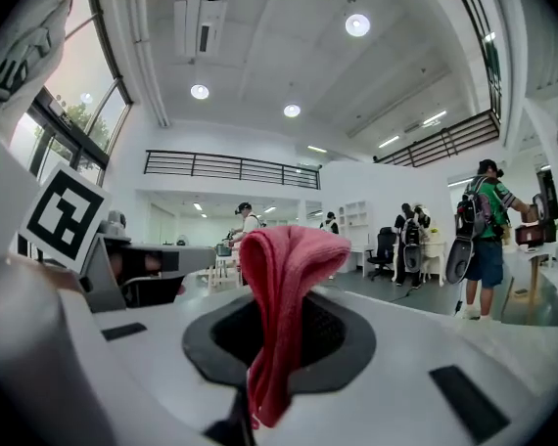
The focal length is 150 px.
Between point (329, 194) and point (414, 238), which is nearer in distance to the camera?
point (414, 238)

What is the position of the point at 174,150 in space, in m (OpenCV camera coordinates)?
(-3.386, -2.289, 3.877)

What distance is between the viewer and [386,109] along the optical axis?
378.2cm

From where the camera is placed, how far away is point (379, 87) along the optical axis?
3120 millimetres

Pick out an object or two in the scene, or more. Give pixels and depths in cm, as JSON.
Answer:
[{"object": "pink cloth", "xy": [286, 260], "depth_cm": 8.8}]

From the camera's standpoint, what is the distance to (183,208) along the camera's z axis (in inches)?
211.04

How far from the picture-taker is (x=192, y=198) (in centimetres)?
451.8

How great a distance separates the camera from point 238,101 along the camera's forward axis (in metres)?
4.119

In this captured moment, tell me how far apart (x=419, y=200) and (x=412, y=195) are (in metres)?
0.191

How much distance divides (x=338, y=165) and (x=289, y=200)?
1.982m

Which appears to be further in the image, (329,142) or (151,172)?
(329,142)

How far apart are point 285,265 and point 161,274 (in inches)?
4.13

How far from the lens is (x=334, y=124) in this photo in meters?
5.185

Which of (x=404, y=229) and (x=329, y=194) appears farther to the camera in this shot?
(x=329, y=194)

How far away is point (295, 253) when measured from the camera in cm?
8.9

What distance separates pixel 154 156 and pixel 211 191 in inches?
90.42

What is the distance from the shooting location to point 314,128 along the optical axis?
530.2 cm

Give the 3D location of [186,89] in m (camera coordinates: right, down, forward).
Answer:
(-2.898, -4.024, 3.070)
